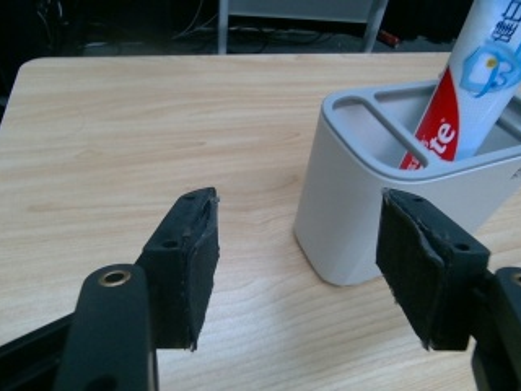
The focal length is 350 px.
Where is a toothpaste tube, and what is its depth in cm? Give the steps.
Position in the image: (510, 28)
Edge pixels: (456, 41), (519, 85)
Span in pixels = sqrt((519 - 456)^2 + (85 - 41)^2) = 77 px
Physical span: about 4.3 cm
Depth = focal length * physical span / span in pixels = 350 * 4.3 / 77 = 19.5 cm
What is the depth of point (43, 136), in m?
0.32
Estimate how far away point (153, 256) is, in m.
0.07
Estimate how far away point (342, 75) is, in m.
0.47
